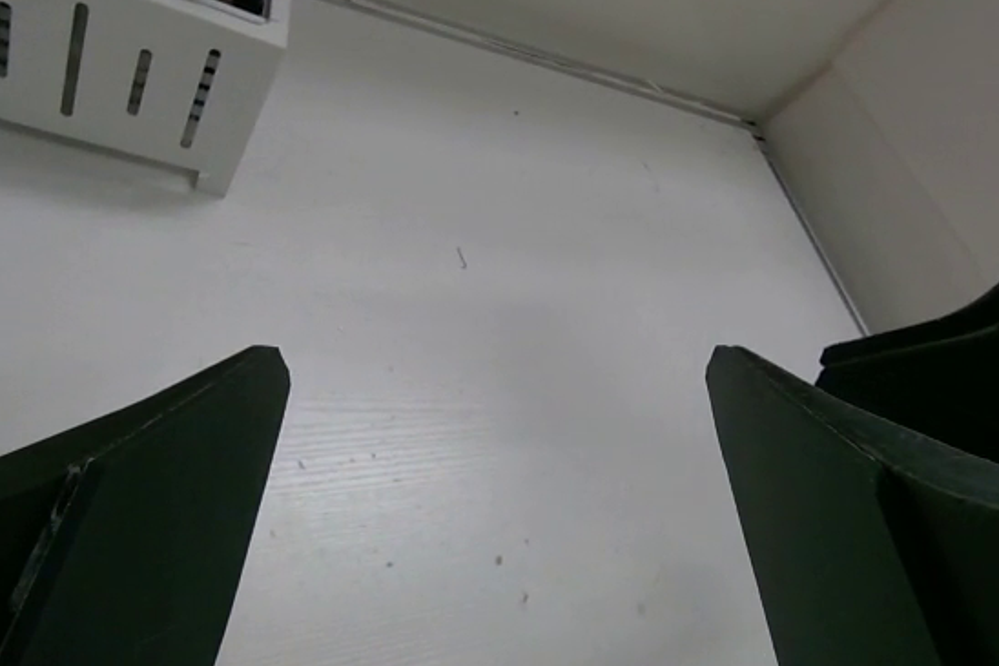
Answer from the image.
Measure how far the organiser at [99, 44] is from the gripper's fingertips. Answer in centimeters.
Distance from the fingertips to the organiser at [99, 44]: 32.7 centimetres.
